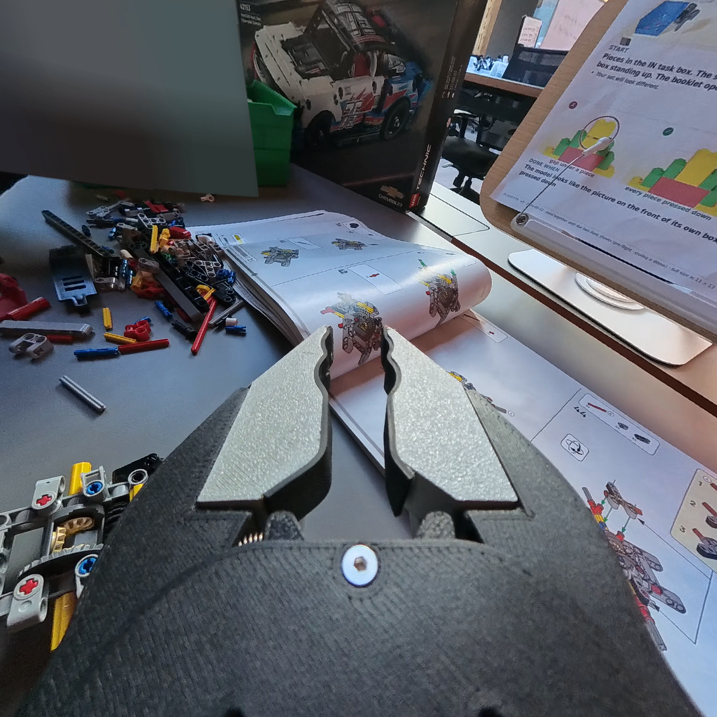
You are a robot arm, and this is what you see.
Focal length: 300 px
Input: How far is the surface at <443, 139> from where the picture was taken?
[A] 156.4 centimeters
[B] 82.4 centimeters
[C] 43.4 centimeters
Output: C
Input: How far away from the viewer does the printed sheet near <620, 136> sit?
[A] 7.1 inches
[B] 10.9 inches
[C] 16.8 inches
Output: B
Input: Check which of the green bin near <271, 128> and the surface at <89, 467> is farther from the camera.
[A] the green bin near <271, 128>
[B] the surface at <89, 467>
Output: A
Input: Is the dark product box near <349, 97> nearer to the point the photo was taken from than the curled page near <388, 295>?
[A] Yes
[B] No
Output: B
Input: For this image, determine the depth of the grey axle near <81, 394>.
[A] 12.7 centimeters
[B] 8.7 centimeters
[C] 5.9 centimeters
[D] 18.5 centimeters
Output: D
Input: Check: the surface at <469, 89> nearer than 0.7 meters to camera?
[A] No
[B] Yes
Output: A
